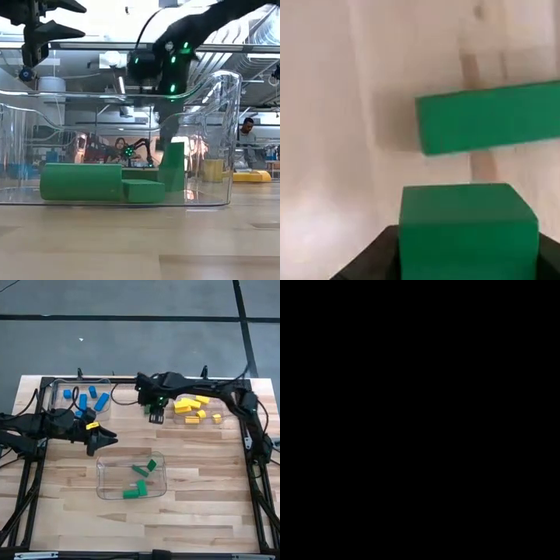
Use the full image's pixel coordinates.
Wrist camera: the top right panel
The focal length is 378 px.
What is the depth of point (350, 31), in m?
0.153
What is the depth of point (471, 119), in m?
0.154
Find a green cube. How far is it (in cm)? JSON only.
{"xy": [468, 228], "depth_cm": 8.1}
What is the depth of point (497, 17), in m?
0.162
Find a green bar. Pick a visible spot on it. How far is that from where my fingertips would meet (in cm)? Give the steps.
Where the fingertips would meet: pixel (465, 241), depth ≈ 10.9 cm
Green bar: pixel (502, 115), depth ≈ 15.6 cm
Ahead = object depth − fingertip depth = 15.6 − 10.9 = 4.7 cm
Right of the fingertips ≈ 2.0 cm
Down from the fingertips ≈ -4.4 cm
Total distance = √(ahead² + right² + down²) = √(4.7² + 2.0² + (-4.4)²) = 6.7 cm
